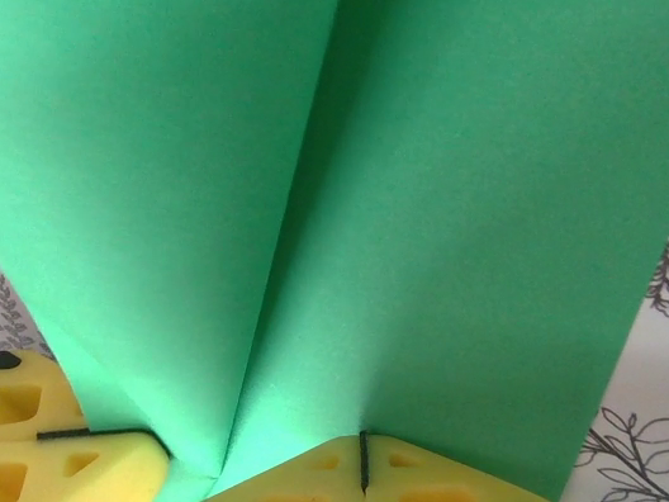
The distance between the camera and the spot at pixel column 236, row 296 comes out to 9.2 cm.
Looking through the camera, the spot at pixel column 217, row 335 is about 9.5 cm away.
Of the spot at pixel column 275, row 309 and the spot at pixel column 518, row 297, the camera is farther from the spot at pixel column 275, row 309.
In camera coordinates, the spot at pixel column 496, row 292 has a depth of 6.9 cm.
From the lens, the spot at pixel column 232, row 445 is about 11.0 cm away.
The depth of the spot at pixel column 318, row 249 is 8.3 cm.
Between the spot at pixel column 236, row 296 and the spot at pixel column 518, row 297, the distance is 5.0 cm.
